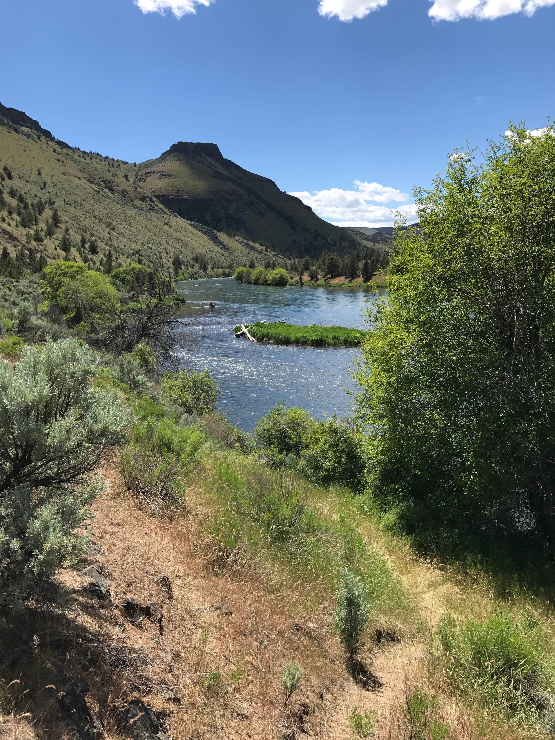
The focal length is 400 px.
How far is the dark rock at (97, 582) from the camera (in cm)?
382.8
